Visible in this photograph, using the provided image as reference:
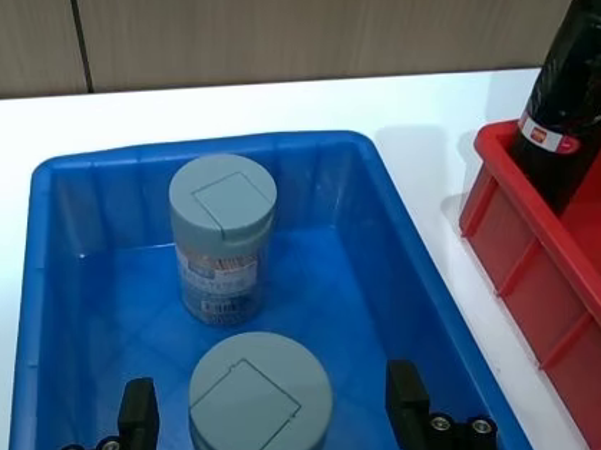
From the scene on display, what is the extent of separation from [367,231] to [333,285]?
41 mm

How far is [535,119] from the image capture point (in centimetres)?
29.0

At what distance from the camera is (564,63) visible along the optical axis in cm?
26.5

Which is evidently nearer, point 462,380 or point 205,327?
point 462,380

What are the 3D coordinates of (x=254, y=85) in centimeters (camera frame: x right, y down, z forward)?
(-3.8, -11.5, 45.8)

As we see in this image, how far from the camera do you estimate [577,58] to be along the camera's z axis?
0.848 feet

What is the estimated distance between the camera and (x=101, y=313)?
290 mm

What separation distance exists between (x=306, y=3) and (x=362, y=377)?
0.275 meters

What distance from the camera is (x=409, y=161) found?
16.21 inches

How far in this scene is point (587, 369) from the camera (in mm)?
274

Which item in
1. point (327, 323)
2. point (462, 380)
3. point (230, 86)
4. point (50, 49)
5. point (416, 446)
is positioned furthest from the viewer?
point (230, 86)

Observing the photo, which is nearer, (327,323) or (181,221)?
(181,221)

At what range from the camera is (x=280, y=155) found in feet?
0.983

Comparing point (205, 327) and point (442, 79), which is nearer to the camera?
point (205, 327)

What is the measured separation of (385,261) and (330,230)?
69 millimetres

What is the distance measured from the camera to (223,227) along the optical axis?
0.235 metres

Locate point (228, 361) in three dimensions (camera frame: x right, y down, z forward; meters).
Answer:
(-0.024, 0.046, 0.192)

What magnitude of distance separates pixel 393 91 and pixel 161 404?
1.040ft

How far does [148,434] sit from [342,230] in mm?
198

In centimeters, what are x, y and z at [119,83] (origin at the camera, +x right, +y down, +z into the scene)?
(-14.1, -11.0, 42.6)

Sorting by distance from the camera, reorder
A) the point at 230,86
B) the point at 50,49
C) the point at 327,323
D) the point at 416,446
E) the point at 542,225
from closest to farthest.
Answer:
the point at 416,446 → the point at 542,225 → the point at 327,323 → the point at 50,49 → the point at 230,86

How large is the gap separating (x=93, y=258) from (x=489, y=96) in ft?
1.134

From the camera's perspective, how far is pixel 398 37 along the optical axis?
46.2cm
